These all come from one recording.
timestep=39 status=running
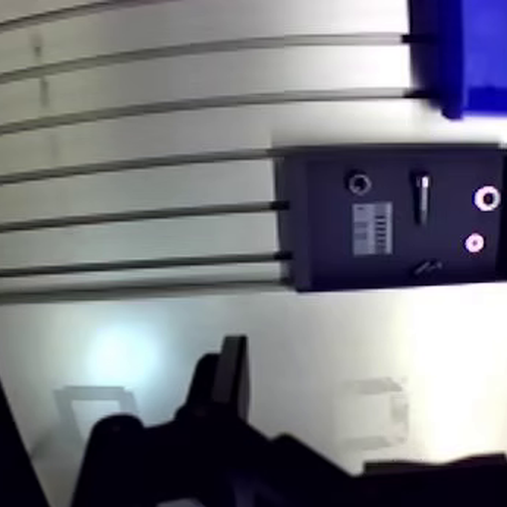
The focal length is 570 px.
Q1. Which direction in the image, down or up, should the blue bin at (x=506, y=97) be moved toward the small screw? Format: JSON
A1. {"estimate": "down"}

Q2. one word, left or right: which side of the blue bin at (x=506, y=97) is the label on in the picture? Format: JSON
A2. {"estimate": "left"}

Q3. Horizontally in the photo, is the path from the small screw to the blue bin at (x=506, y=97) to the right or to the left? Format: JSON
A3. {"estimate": "right"}

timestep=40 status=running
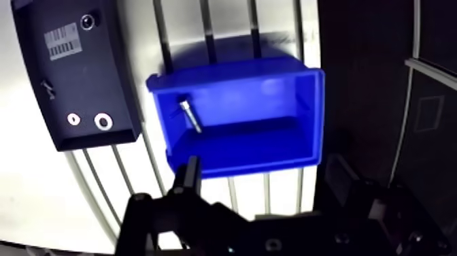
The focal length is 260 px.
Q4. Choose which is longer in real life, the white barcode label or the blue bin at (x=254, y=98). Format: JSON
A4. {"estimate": "blue bin"}

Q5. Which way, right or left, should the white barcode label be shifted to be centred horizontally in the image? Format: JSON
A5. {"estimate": "right"}

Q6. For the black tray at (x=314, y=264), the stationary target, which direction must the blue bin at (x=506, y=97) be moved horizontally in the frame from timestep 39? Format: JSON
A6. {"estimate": "left"}

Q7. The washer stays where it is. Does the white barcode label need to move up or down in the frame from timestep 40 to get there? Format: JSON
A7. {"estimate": "down"}

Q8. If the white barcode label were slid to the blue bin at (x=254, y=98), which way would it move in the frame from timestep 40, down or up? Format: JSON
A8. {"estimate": "down"}

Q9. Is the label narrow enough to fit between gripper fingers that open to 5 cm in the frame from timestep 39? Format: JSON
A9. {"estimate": true}

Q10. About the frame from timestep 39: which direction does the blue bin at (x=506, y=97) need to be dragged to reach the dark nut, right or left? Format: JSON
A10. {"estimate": "left"}

